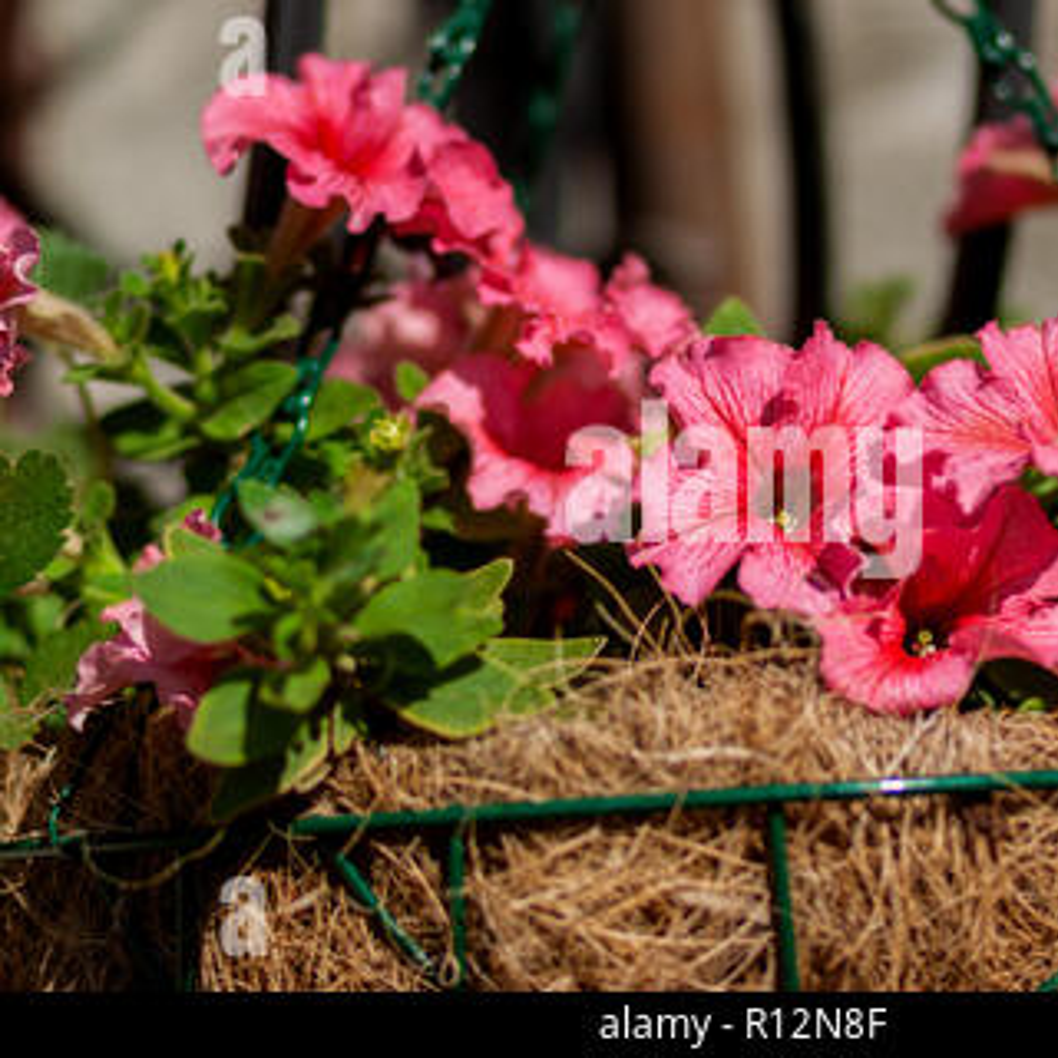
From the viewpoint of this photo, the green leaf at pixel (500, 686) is twenty inches away.
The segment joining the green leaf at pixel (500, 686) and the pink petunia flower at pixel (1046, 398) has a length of six inches.
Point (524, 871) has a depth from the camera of nineteen inches.
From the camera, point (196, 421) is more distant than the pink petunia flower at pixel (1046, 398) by three inches.
